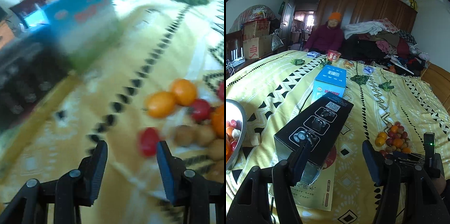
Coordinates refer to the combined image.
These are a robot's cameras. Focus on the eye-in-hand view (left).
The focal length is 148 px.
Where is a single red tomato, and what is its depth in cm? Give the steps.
Location: (149, 141)
Edges: (149, 127), (149, 157)
Apparent span = 157 − 127 = 30 px
True span ≈ 3.0 cm
Depth = focal length × true span / apparent span = 148 × 3.0 / 30 = 14.8 cm
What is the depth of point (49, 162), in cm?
16.4
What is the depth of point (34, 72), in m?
0.174
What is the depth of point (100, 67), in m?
0.252
